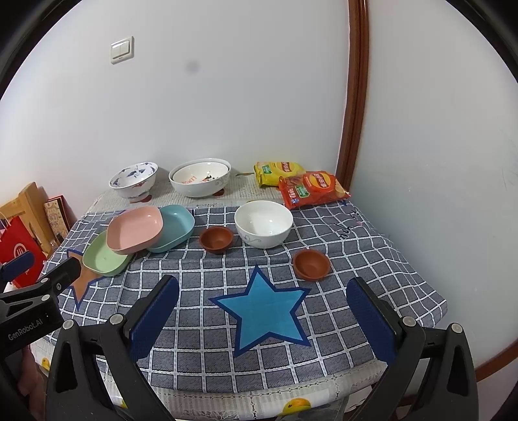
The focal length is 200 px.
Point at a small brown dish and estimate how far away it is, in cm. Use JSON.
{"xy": [311, 265], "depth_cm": 37.3}
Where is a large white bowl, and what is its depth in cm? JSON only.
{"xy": [198, 177], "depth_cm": 64.5}
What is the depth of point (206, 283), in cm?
34.6
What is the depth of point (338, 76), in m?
0.544
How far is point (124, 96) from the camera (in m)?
0.458
